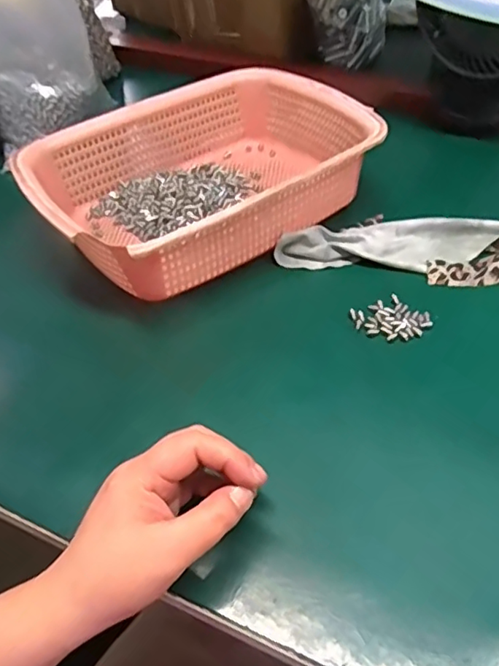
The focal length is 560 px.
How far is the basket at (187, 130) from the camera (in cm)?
52.2
